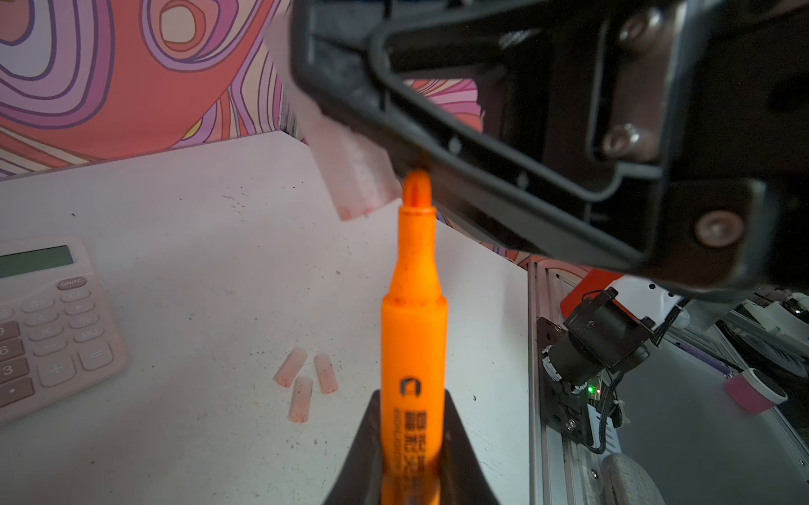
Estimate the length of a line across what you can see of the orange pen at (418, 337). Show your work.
Actual size ≈ 1.5 cm
Opposite edges: (381, 337), (446, 338)
Size in the image = √((446 - 381)² + (338 - 337)²) = 65 px
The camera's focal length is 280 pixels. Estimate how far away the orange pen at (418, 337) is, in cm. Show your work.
Depth = focal length · actual size / size in the image = 280 · 1.5 / 65 = 6.5 cm
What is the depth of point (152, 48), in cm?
45.2
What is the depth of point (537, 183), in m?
0.060
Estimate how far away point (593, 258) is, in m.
0.066
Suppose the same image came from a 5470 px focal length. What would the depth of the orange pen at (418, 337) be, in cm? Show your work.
Depth = focal length · actual size / size in the image = 5470 · 1.5 / 65 = 126.2 cm
